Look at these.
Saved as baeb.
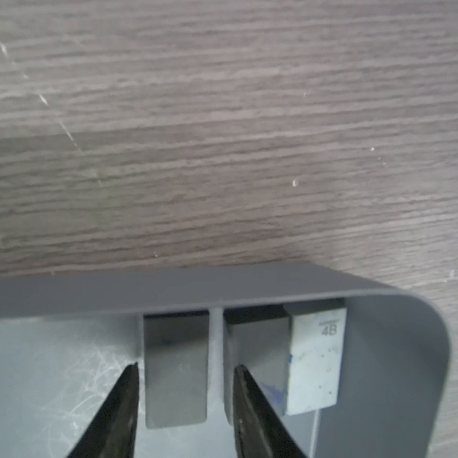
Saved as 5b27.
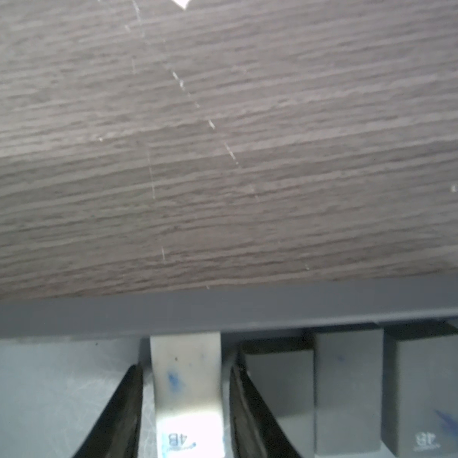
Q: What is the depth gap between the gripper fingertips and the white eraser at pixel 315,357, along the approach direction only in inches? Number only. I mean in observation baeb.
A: 0.4
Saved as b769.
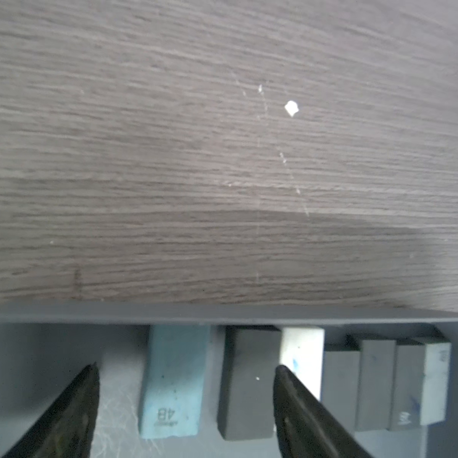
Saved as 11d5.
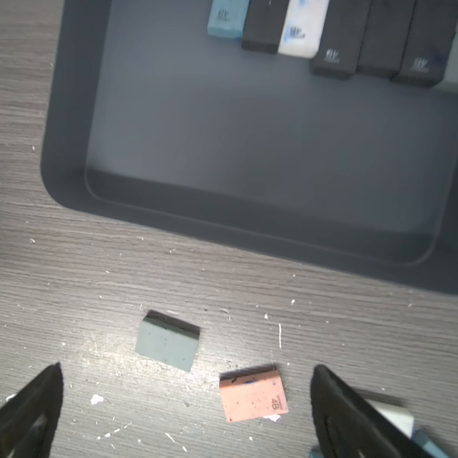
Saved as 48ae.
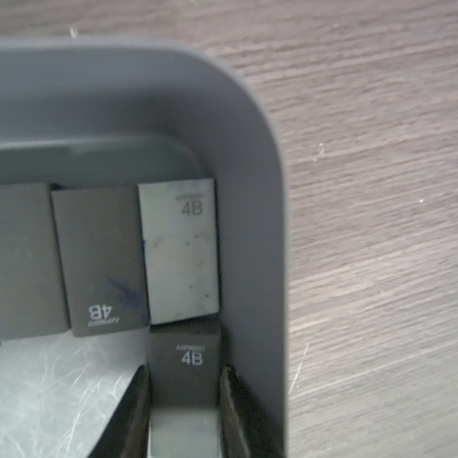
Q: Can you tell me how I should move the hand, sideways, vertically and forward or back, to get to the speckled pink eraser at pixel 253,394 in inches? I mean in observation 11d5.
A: right: 1.7, then down: 3.5, then forward: 2.0
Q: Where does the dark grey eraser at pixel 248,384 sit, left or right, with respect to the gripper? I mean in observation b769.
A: right
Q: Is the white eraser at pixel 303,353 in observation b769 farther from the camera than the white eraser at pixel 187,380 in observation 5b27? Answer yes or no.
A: yes
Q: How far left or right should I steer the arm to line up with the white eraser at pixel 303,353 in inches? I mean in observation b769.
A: right: 2.1
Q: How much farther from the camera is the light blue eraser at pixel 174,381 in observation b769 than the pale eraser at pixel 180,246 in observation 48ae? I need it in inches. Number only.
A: 0.9
